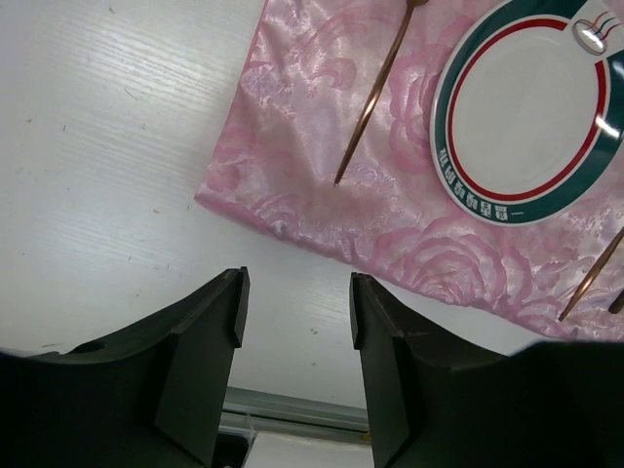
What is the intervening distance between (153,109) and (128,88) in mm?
23

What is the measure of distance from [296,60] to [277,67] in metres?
0.02

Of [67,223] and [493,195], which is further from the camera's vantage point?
[493,195]

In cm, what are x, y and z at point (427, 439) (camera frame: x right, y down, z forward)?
(1.9, 3.4, 6.3)

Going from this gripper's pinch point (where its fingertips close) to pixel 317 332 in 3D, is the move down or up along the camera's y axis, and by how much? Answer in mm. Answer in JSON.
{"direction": "down", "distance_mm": 81}

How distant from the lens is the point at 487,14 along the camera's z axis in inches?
11.87

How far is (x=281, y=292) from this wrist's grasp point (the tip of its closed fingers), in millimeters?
224

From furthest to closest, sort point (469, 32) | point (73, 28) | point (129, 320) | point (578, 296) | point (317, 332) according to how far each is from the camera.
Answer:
point (578, 296)
point (317, 332)
point (129, 320)
point (469, 32)
point (73, 28)

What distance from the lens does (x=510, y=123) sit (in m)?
0.35

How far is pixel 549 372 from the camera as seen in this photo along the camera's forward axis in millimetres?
32

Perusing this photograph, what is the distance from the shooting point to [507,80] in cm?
33.7

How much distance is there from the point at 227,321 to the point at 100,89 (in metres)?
0.25

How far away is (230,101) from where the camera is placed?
303mm

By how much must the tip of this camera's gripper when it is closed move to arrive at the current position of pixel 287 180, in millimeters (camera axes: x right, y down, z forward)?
(-15, -64, 169)

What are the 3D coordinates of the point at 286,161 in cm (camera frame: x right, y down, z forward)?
(-2.1, -6.3, 31.5)

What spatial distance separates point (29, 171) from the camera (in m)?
0.29

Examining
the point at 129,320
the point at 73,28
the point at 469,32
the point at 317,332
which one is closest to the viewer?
the point at 73,28

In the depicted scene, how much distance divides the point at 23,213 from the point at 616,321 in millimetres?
626

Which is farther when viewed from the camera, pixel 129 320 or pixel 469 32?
pixel 129 320

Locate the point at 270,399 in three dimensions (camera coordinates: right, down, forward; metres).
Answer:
(-0.045, 0.173, 0.409)

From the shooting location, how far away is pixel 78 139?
293 millimetres

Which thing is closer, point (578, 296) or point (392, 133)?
point (392, 133)

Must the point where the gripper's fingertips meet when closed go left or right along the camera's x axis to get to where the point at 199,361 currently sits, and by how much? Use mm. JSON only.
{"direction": "left", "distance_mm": 23}

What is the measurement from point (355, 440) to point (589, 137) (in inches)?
16.10

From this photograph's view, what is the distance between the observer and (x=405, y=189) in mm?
348

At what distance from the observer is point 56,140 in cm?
29.0

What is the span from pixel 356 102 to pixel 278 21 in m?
0.09
